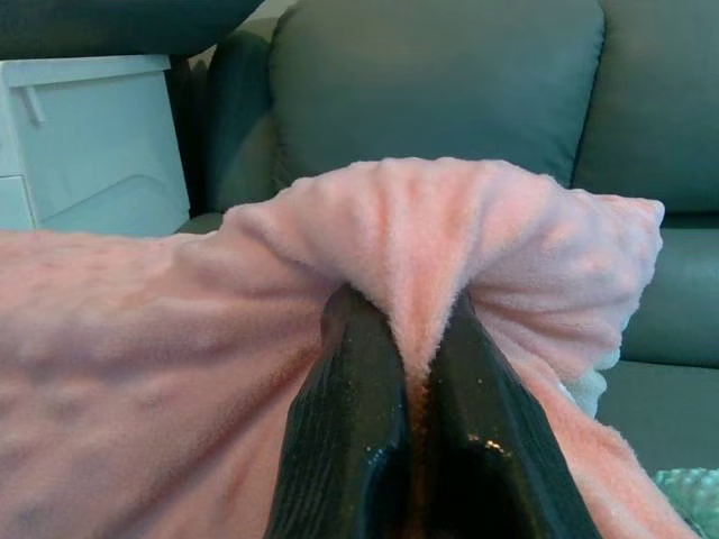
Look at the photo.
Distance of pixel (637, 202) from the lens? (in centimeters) 16.0 centimeters
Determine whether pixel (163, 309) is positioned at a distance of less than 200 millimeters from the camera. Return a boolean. True
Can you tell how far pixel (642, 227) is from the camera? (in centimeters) 13.7 centimeters
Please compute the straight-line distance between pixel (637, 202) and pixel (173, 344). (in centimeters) 15.8 centimeters
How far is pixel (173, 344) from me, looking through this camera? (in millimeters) 107 millimeters
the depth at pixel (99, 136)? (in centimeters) 59.5 centimeters
